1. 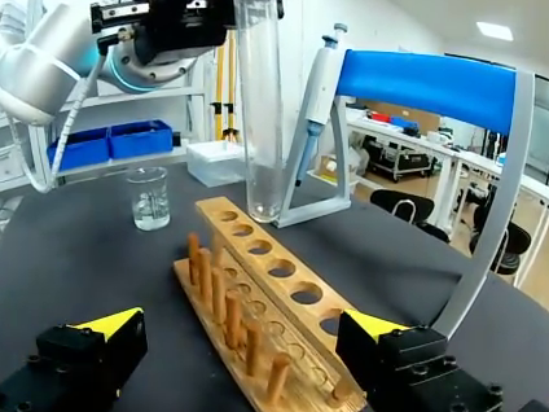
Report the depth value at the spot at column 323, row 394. 16.5 cm
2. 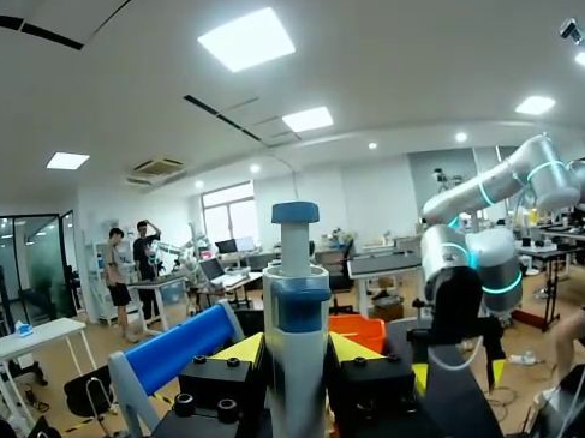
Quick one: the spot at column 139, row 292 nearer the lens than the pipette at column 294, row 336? no
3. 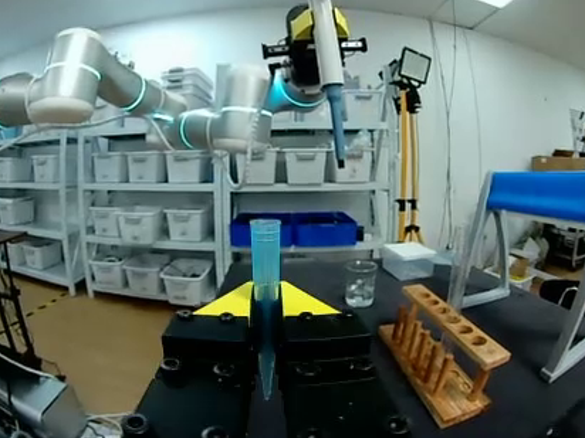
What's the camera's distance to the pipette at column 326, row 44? 27.0 cm
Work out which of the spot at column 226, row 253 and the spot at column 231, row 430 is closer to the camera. the spot at column 231, row 430
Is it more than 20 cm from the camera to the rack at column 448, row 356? yes
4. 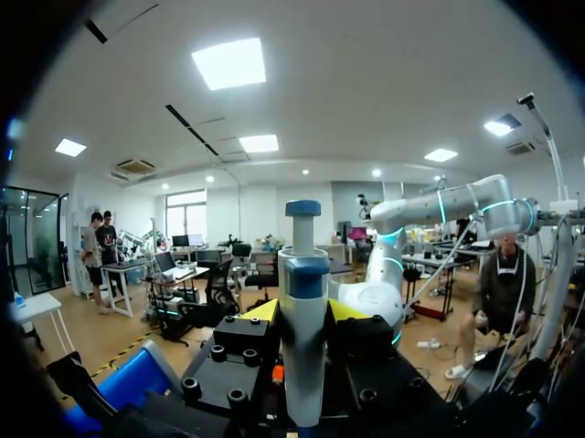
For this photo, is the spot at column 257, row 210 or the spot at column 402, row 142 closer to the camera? the spot at column 402, row 142
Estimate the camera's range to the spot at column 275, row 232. 527.1 cm
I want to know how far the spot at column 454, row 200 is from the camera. 43.7 cm
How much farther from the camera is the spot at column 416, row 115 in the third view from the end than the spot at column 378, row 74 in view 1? 314.2 cm
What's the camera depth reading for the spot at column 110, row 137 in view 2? 247.6 cm
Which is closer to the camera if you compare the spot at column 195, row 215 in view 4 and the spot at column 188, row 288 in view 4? the spot at column 188, row 288 in view 4
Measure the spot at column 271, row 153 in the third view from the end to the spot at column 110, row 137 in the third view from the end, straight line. 270.8 cm
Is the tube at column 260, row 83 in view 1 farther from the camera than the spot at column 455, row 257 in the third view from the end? no
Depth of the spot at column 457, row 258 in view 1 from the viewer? 36.0 cm
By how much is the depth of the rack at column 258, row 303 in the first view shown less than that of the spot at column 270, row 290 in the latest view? 324.4 cm
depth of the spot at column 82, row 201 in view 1 45.7 cm
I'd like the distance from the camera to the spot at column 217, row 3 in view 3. 216.9 cm
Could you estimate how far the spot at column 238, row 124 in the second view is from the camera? 320.2 cm
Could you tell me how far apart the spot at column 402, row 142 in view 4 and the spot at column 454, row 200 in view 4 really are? 322.6 cm
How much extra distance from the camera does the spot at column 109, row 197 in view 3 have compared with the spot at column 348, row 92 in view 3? 44.3 cm
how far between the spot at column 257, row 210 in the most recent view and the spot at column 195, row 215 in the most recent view 195.4 cm
